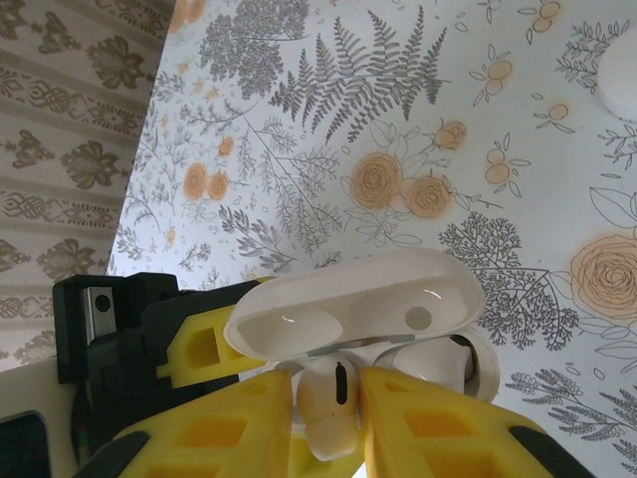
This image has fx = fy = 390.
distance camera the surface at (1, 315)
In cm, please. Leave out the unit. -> 51.1
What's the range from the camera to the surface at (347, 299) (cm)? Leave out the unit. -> 8.3
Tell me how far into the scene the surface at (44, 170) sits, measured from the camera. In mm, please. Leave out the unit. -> 496
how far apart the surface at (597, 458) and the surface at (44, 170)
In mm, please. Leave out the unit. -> 610
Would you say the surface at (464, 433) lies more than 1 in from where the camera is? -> yes
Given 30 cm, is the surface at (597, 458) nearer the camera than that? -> yes
